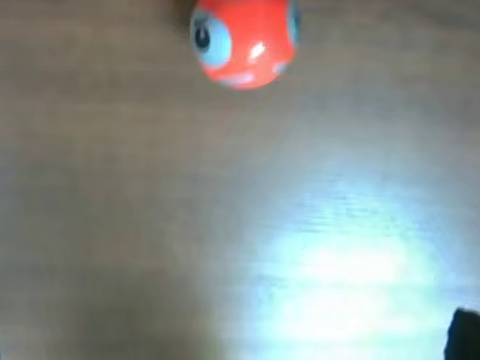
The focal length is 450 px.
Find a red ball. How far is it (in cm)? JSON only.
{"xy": [246, 18], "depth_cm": 22.7}
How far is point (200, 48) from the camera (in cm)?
24.1
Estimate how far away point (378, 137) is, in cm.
30.9
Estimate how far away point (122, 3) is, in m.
0.27
